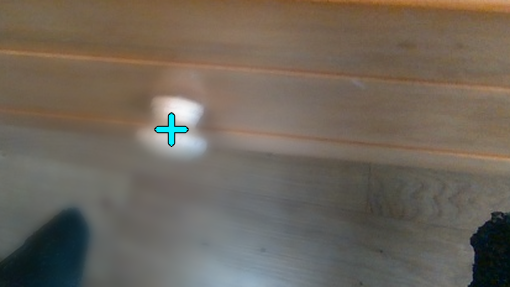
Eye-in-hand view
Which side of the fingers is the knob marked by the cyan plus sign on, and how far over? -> Close to 2.9 cm left.
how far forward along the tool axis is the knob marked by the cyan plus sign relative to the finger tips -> Close to 6.6 cm.
